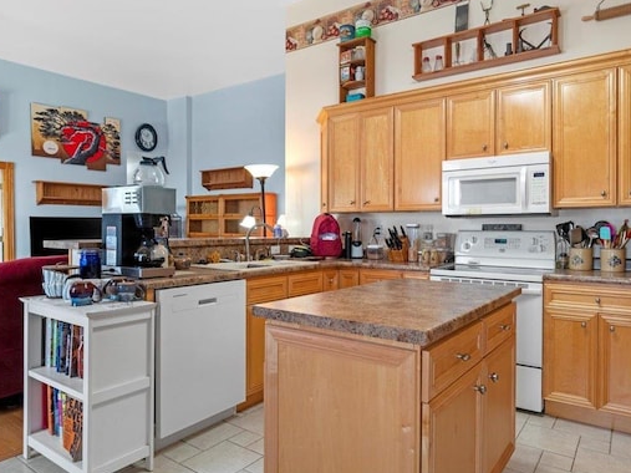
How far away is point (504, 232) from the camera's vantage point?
3212mm

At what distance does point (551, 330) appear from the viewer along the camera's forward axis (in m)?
2.62

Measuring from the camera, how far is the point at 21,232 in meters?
6.49

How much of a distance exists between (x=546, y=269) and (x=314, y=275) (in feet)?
5.33

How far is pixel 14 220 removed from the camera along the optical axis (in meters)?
6.42

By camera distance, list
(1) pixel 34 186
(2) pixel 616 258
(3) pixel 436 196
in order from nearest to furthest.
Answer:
(2) pixel 616 258 < (3) pixel 436 196 < (1) pixel 34 186

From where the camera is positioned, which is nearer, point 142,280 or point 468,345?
point 468,345

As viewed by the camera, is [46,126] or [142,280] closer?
[142,280]

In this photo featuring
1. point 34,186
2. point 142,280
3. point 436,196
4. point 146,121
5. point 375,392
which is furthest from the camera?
point 146,121

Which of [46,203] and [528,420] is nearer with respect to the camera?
[528,420]

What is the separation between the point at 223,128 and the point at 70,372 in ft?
18.8

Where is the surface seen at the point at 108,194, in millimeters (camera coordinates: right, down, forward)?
(-1123, -226, 2535)

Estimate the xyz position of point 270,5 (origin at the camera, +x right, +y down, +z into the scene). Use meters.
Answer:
(-0.45, -2.34, 4.64)

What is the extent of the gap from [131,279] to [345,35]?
2.98 metres

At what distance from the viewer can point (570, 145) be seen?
286cm

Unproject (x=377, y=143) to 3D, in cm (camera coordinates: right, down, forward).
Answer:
(53, -78, 377)

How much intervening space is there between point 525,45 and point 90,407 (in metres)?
3.55

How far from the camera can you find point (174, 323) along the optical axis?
7.73ft

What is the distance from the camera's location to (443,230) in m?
3.69

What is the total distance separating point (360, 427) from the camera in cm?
132

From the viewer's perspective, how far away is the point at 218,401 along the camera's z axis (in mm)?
2621

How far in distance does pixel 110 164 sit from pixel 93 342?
20.2 ft

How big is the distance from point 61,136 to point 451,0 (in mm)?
5764
